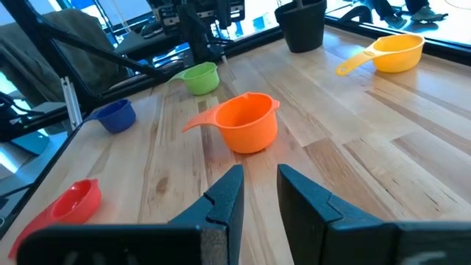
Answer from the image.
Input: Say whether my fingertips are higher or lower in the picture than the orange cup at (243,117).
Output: lower
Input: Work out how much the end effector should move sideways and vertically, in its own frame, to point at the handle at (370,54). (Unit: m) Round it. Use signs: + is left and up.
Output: (-0.20, 0.04)
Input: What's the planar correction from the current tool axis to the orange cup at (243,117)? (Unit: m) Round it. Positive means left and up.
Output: (0.01, -0.05)
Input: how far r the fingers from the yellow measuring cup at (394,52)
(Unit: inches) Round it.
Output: 14
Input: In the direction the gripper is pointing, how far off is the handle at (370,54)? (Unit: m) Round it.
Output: 0.30
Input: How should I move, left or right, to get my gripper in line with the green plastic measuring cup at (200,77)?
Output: left
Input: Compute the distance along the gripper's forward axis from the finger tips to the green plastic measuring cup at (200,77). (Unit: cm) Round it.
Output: 43
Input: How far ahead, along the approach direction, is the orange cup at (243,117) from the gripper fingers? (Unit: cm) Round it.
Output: 26
